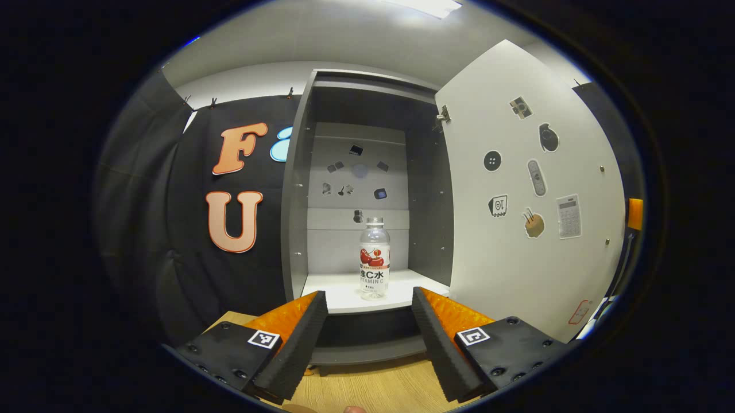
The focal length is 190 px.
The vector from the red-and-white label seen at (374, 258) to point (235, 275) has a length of 72 centimeters.
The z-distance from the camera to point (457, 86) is 32 centimeters.
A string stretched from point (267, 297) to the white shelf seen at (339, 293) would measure 53 centimeters.
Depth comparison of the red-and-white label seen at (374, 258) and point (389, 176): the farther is point (389, 176).
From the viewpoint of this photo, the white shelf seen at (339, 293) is 39 centimeters away.
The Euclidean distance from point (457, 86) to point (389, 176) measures 43 centimeters.
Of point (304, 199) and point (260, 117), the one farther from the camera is point (260, 117).
